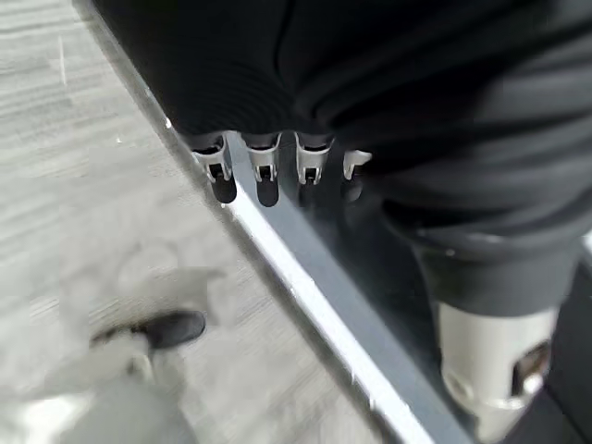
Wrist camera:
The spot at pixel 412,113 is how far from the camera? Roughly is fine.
2 inches.

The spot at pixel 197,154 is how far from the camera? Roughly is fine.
5 inches.

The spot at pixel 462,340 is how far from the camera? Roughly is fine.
3 inches.

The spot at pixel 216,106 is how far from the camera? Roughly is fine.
3 inches.

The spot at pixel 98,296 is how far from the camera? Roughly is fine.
19 inches.

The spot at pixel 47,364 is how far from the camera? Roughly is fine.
17 inches.

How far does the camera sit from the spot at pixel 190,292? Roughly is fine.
21 inches.

